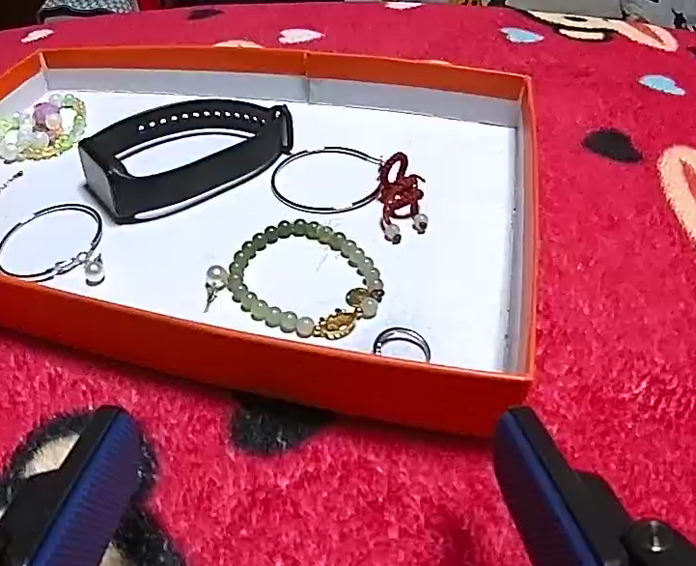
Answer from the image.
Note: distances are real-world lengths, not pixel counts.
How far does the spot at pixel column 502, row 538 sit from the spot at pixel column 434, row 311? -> 8.1 cm
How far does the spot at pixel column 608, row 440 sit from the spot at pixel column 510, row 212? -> 10.7 cm
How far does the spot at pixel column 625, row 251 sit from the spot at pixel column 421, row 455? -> 12.9 cm
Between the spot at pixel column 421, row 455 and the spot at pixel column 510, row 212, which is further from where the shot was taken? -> the spot at pixel column 510, row 212
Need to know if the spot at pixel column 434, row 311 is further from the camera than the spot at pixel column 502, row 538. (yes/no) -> yes
